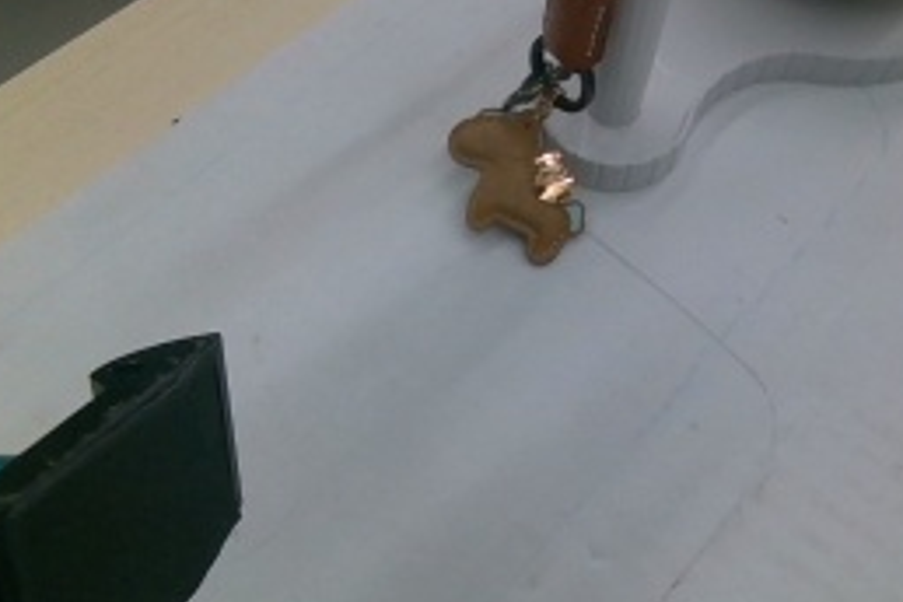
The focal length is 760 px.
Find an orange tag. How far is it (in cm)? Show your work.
Location: (579, 1)
Edge pixels: (549, 7), (611, 17)
Apparent size = √((611 − 549)² + (17 − 7)²) = 63 px
Physical size ≈ 1.8 cm
Depth = focal length × physical size / apparent size = 760 × 1.8 / 63 = 21.7 cm
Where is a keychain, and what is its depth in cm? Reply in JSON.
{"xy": [523, 201], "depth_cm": 26.6}
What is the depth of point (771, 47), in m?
0.292
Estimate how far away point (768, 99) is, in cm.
30.0
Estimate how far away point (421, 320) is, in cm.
25.9
